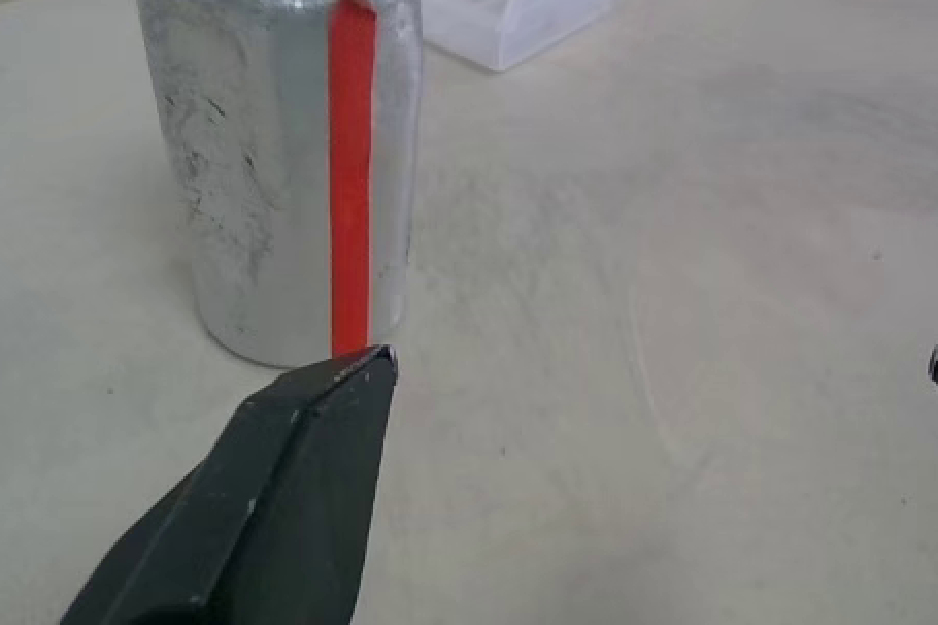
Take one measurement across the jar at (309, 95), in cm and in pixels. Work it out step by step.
Physical span ≈ 5.1 cm
Opposite edges: (157, 101), (419, 92)
Span in the image = √((419 − 157)² + (101 − 92)²) = 262 px
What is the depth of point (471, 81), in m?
0.31
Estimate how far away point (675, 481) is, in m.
0.19
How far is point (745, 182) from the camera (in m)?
0.29
